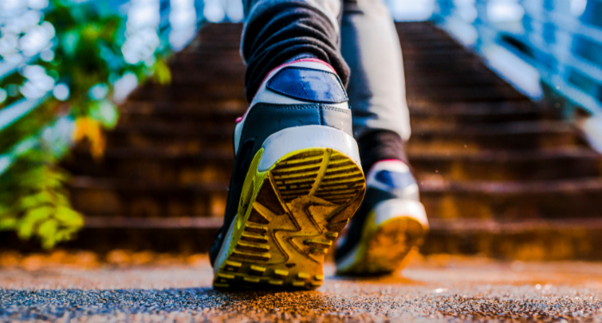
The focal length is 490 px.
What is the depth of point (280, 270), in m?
0.46
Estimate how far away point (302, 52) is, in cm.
45.8
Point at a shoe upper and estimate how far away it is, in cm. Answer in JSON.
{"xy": [281, 113], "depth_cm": 42.5}
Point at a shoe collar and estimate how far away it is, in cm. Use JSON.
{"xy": [279, 97], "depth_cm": 42.7}
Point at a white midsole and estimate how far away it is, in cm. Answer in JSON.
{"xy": [307, 141], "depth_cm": 40.0}
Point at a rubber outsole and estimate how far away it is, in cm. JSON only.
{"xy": [291, 220], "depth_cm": 42.7}
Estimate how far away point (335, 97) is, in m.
0.43
